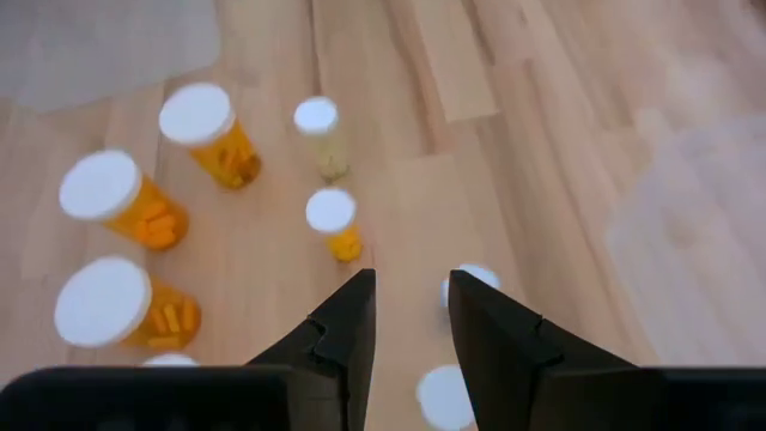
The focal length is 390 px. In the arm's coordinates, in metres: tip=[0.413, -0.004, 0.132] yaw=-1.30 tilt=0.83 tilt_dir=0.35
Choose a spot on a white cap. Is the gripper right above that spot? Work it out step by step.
White cap: pixel (104, 297)
Going straight down, the gripper lands at: (418, 353)
Gap right in the image ≈ -0.158 m
Gap up in the image ≈ 0.019 m
Image right, in the arm's axes = (cos(yaw), sin(yaw)) = (cos(-1.30), sin(-1.30)) = (0.267, -0.964)
Image up, in the arm's axes = (-sin(yaw), cos(yaw)) = (0.964, 0.267)
Move = gap right × image right + gap up × image up = -0.158 × (0.267, -0.964) + 0.019 × (0.964, 0.267) = (-0.024, 0.157) m
Target = tip + move = (0.413, -0.004) + (-0.024, 0.157) = (0.389, 0.153) m
Distance to move = √((-0.024)² + 0.157²) = 0.159 m
Lined up (within 0.02 m)? 0.159 ≥ 0.02, so no
